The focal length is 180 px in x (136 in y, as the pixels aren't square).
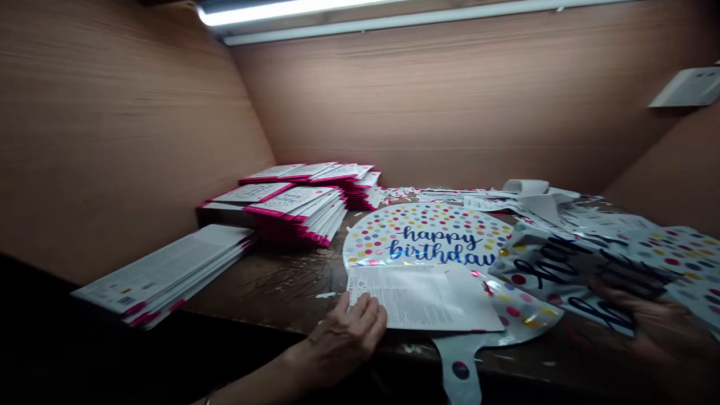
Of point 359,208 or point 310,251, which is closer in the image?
point 310,251

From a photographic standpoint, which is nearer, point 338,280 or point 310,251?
point 338,280

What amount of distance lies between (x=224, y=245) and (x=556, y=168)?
1002 mm

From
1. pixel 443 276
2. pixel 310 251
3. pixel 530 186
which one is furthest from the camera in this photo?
pixel 530 186

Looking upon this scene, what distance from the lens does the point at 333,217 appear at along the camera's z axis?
0.47m

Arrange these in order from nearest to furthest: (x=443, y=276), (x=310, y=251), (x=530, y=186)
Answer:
(x=443, y=276)
(x=310, y=251)
(x=530, y=186)

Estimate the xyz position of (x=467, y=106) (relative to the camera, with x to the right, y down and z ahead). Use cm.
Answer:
(28.7, -34.0, 45.6)

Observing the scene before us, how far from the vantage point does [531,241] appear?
0.25 metres

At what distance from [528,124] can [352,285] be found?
721mm

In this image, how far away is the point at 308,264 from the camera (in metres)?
0.39

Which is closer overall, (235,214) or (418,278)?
(418,278)

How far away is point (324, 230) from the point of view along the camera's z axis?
0.44 m

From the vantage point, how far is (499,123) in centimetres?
48.5

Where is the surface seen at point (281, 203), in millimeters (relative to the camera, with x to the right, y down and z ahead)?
(-180, 2, 425)

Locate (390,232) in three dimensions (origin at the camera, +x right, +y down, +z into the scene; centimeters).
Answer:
(8.1, 10.2, 46.4)

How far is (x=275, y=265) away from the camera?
1.298 ft

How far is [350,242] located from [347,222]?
9.5 cm

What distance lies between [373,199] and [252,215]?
342mm

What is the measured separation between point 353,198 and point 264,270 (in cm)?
31.1

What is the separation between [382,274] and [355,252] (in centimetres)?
9.1

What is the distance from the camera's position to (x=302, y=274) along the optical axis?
365 millimetres

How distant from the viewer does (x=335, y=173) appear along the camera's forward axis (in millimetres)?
551

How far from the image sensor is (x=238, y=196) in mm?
484
